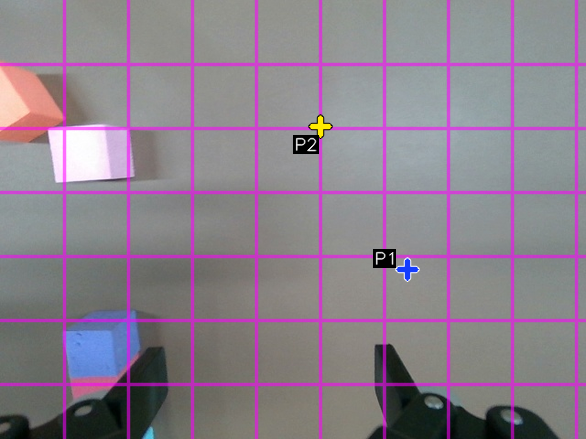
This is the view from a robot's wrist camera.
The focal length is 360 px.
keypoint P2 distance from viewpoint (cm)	43
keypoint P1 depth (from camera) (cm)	46
